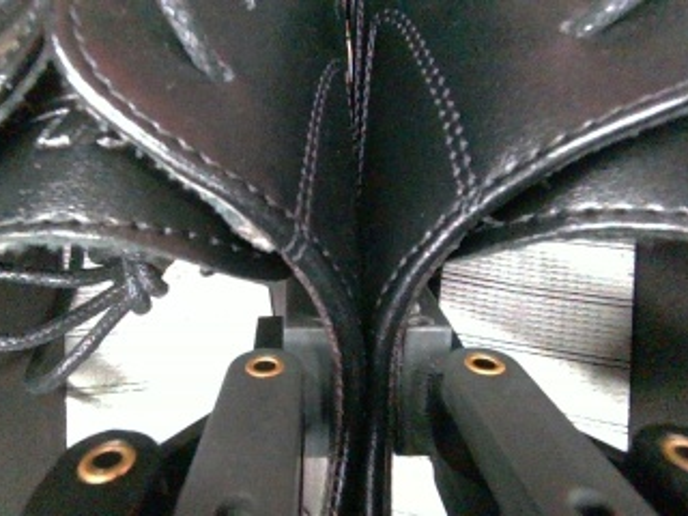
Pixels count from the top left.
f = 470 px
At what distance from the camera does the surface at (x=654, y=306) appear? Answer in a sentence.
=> The surface at (x=654, y=306) is at a depth of 0.181 m.
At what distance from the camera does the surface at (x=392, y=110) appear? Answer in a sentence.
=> The surface at (x=392, y=110) is at a depth of 0.086 m.
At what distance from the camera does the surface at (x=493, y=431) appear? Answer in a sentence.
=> The surface at (x=493, y=431) is at a depth of 0.060 m.
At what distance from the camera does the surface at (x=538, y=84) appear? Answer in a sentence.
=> The surface at (x=538, y=84) is at a depth of 0.068 m.
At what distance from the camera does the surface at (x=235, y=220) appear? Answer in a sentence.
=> The surface at (x=235, y=220) is at a depth of 0.064 m.
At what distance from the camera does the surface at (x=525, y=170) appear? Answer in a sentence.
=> The surface at (x=525, y=170) is at a depth of 0.062 m.
